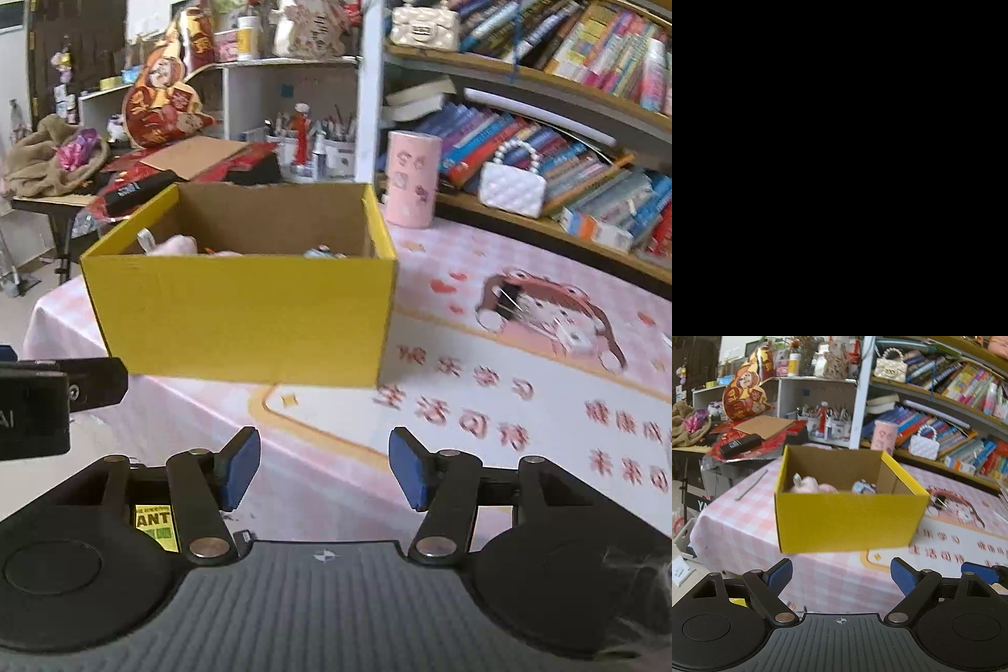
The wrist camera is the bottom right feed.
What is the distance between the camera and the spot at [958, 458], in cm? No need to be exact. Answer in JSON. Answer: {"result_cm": 75}
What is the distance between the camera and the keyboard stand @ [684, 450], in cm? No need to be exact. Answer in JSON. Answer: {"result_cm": 68}
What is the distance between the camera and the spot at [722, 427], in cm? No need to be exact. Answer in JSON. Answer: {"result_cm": 80}
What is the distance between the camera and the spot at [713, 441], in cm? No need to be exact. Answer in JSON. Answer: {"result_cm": 74}
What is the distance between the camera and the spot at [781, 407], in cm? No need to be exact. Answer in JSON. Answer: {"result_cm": 87}
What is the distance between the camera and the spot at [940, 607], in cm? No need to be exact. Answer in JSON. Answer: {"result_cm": 6}
